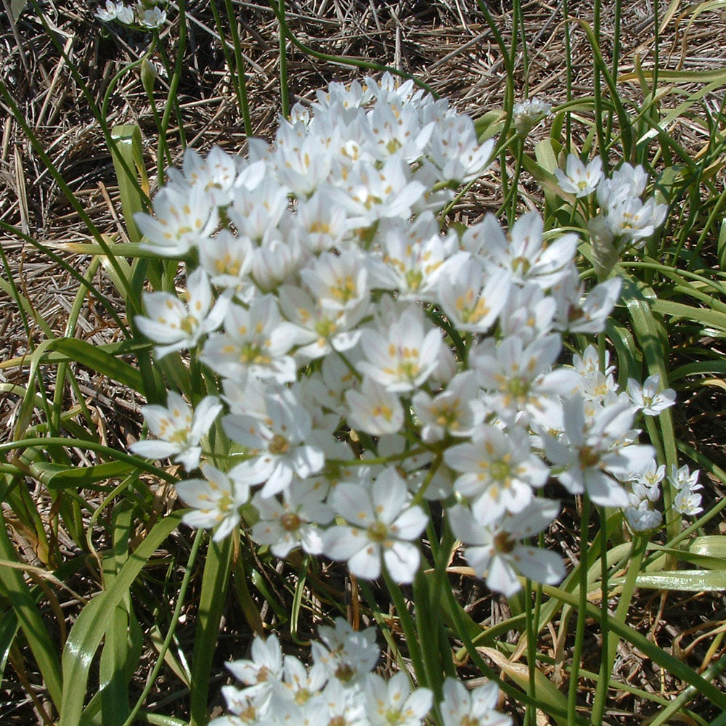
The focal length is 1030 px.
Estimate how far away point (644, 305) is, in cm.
29.2
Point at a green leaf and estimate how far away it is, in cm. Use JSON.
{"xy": [98, 361], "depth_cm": 26.5}
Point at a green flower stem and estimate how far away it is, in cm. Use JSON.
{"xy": [406, 626], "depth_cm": 19.2}
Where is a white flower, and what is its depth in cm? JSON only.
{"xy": [507, 547], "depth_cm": 16.4}
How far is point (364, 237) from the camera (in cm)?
18.4
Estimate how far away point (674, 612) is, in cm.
26.3
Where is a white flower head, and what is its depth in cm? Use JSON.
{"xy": [377, 528], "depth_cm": 16.6}
